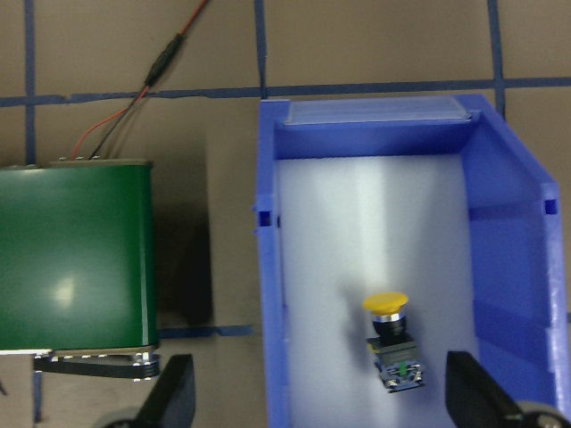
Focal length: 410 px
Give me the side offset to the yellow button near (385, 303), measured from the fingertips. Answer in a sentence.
The lateral move that lines the hand up with the yellow button near (385, 303) is 7.2 centimeters to the right.
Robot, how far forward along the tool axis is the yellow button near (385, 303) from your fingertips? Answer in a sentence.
Counting only the direction the gripper points, the yellow button near (385, 303) is ahead of the jaw tips by 19.1 centimeters.
